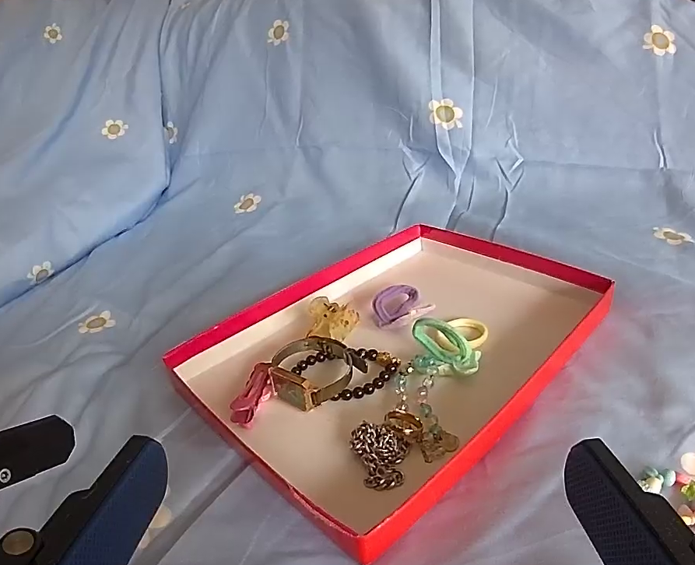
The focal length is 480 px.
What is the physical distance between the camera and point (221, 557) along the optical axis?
0.205 meters

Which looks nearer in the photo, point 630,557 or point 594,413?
point 630,557

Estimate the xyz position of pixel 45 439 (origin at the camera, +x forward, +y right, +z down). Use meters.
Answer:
(0.140, -0.108, 0.055)

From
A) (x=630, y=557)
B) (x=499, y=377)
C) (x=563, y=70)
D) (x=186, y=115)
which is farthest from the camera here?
(x=186, y=115)

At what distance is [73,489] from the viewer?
268 mm

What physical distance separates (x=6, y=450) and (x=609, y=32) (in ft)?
2.352

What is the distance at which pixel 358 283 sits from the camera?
443mm

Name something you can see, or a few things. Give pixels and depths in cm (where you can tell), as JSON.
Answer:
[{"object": "silver chain", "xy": [380, 453]}, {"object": "colourful bead bracelet", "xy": [675, 486]}, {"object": "watch", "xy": [302, 385], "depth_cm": 29.0}, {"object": "shallow red tray", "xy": [571, 343], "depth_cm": 29.4}]

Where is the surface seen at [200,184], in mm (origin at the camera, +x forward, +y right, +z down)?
(817, -263, -177)

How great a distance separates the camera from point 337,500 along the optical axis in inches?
9.25

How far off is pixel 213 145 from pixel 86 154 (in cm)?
24.5

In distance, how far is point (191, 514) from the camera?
235mm

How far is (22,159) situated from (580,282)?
33.44 inches

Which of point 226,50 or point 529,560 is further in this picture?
point 226,50

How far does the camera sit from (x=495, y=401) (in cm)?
28.2

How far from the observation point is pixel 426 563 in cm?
18.8

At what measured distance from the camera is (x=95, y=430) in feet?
1.042

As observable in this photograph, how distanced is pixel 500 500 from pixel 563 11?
0.616 meters
